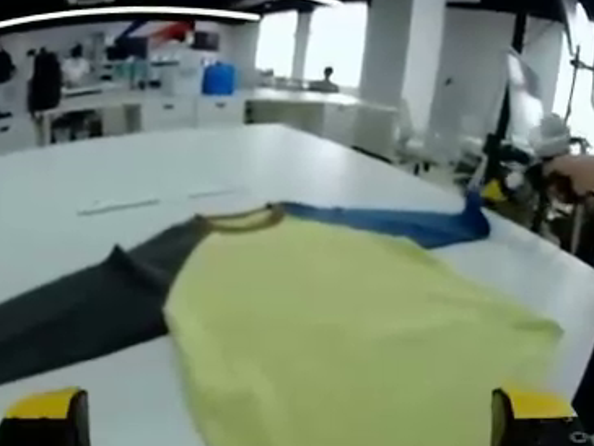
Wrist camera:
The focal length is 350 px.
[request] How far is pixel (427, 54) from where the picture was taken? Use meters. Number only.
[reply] 3.772
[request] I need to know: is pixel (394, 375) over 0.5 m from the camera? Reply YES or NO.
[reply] NO.
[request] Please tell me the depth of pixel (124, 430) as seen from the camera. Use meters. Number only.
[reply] 0.178
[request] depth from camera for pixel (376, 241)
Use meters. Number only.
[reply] 0.453
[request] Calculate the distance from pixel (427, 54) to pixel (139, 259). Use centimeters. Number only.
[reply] 443.8
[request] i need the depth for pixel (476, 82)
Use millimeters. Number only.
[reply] 3872
